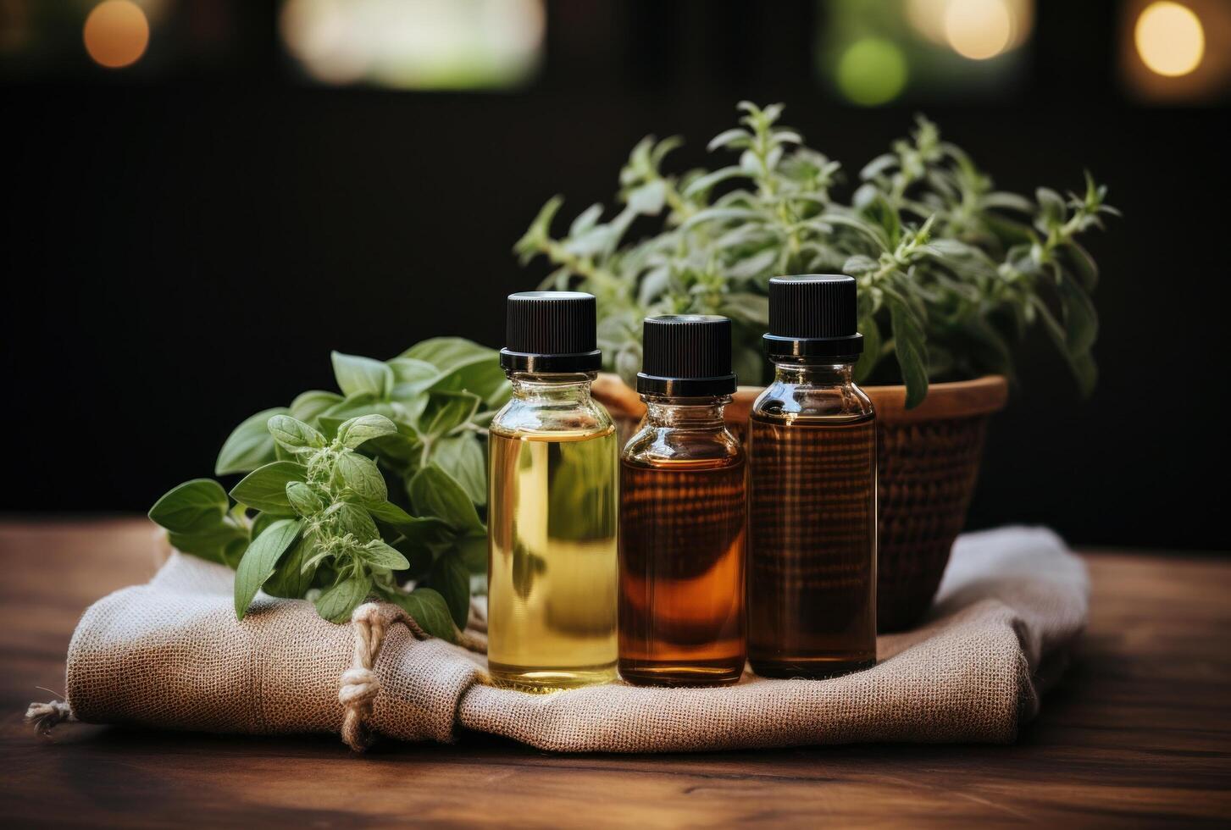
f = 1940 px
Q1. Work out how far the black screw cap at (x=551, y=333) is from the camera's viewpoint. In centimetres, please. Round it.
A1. 47 centimeters

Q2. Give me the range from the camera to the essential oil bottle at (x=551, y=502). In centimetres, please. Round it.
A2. 48 centimeters

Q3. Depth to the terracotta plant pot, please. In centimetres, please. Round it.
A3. 53 centimeters

